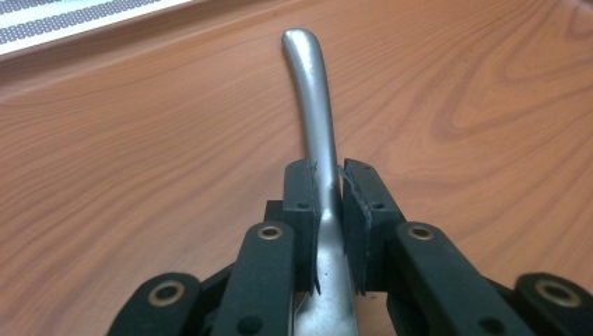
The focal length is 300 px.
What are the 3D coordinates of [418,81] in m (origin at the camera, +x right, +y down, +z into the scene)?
(0.063, -0.044, 0.155)

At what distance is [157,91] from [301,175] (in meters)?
0.085

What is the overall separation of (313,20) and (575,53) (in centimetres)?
16.2

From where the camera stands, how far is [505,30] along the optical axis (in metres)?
0.190

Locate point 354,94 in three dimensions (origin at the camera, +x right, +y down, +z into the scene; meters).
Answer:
(0.028, -0.035, 0.146)

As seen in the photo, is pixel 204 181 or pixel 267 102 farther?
pixel 267 102

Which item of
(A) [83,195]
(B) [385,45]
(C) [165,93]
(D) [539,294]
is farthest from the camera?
(B) [385,45]

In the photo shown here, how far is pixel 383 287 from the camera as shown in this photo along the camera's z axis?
76 mm

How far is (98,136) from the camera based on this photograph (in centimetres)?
11.9

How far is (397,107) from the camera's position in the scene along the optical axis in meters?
0.145

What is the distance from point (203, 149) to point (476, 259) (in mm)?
111

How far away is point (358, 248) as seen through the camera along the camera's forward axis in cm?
7.9

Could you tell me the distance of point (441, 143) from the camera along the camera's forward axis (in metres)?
0.136

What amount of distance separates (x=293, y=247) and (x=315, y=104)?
2.85 inches

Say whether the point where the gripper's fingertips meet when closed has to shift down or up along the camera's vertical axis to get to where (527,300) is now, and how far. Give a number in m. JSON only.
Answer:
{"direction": "down", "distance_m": 0.017}

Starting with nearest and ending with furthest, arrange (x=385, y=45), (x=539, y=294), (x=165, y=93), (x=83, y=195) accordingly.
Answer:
(x=539, y=294)
(x=83, y=195)
(x=165, y=93)
(x=385, y=45)

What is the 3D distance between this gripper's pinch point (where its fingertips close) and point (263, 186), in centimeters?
2.3

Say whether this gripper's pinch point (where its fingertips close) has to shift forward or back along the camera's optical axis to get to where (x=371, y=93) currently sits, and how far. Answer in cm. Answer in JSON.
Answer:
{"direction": "forward", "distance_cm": 3.5}

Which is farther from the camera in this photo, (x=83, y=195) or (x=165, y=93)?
(x=165, y=93)

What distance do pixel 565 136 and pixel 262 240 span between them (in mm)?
163

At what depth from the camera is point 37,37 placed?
14.6 centimetres

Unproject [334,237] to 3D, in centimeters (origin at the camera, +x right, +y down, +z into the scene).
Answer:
(1.2, 2.1, 9.1)

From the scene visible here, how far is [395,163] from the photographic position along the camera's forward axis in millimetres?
127

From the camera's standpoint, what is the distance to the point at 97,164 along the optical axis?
0.113 m

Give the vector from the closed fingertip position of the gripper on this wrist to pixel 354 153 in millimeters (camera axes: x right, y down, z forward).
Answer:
(13, -12, 13)
